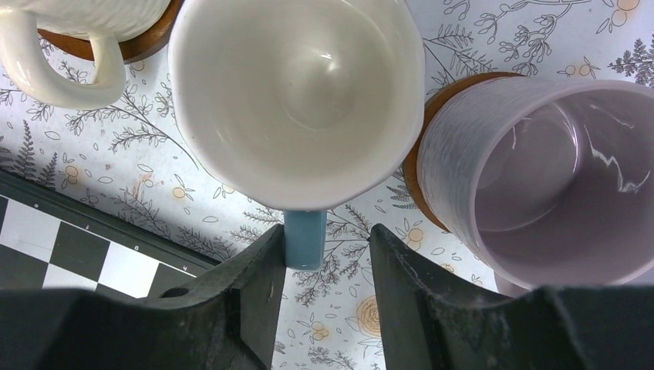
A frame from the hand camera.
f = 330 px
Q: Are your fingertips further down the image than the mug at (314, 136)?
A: yes
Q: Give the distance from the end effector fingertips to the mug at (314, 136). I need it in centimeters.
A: 4.3 centimeters
